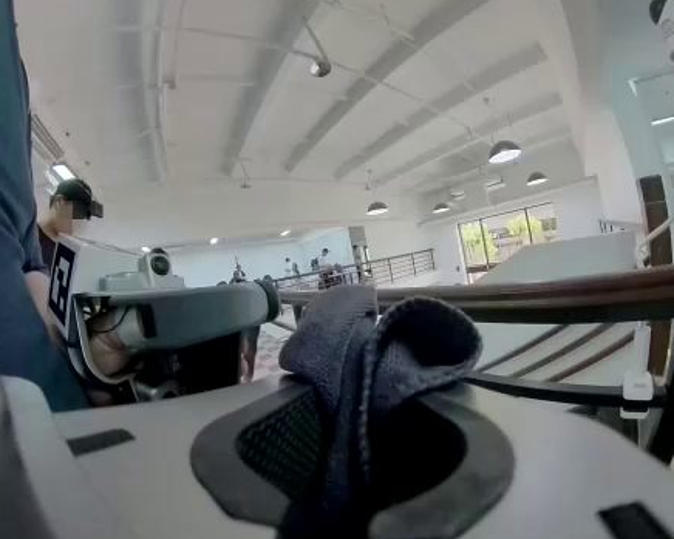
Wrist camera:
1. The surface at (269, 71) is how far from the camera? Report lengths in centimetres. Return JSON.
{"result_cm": 243.8}
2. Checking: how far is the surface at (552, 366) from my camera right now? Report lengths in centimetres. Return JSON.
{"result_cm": 132.8}
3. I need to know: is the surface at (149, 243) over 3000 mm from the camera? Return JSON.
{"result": true}
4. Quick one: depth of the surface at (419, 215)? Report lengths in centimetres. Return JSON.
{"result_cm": 707.3}
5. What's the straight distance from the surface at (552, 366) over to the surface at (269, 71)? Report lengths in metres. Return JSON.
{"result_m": 4.380}
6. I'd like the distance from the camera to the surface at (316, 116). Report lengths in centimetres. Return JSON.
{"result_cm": 384.0}
